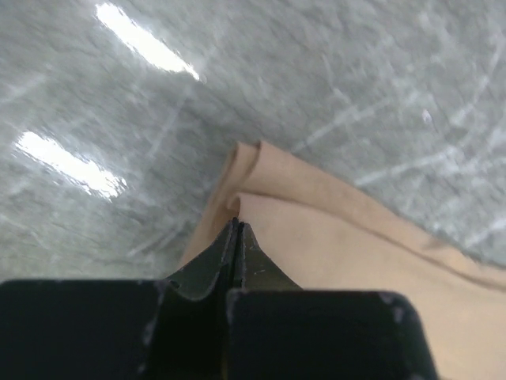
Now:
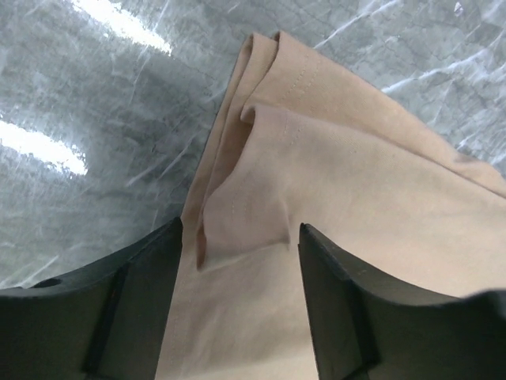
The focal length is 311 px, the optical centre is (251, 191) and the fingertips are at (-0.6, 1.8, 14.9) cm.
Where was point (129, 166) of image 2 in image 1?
[131, 241]
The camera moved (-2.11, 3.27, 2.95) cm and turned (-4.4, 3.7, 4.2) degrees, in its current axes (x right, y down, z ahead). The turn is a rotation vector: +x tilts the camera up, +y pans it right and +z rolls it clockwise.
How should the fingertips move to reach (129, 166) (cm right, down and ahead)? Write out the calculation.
Same point in image 1: (131, 241)
Lens distortion: small
Without the rotation = (131, 241) rotated by (4.4, -3.7, -4.2) degrees = (112, 227)
Disparity in y = 227 − 166 = 61 px
Pixels from centre = 227 − 191 = 36 px
Depth = (focal length × move down − pixels from centre × move ahead) ÷ disparity = (311 × 3.27 − 36 × 2.95) ÷ 61 = (1016.97 − 106.2) ÷ 61 = 910.77 ÷ 61 = 14.9 cm
Right of the camera = (x − centre x) × depth ÷ focal length = (129 − 251) × 14.9 ÷ 311 = -5.8 cm
Down from the camera = (y − centre y) × depth ÷ focal length = (166 − 191) × 14.9 ÷ 311 = -1.2 cm
Offset = (right, down, depth) − fingertips = (-5.8, -1.2, 14.9) − (-0.6, 1.8, 14.9) = (-5.2, -3.0, 0.0) cm
Between the fingers? no
